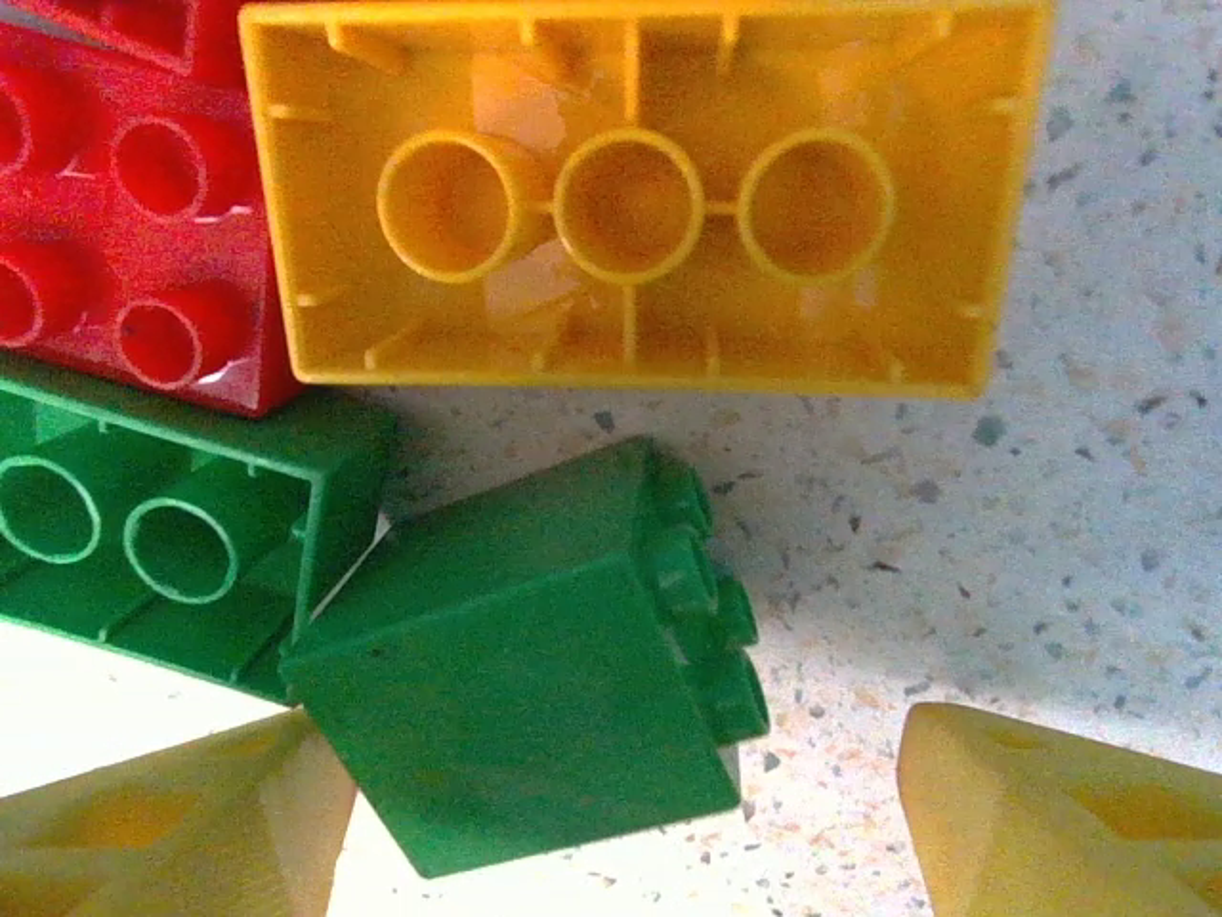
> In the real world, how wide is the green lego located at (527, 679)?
It measures about 4.9 centimetres.
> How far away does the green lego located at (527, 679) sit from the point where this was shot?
The green lego located at (527, 679) sits about 7.4 centimetres away.
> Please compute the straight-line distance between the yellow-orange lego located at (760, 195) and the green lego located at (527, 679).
Best guess: 5.1 centimetres.
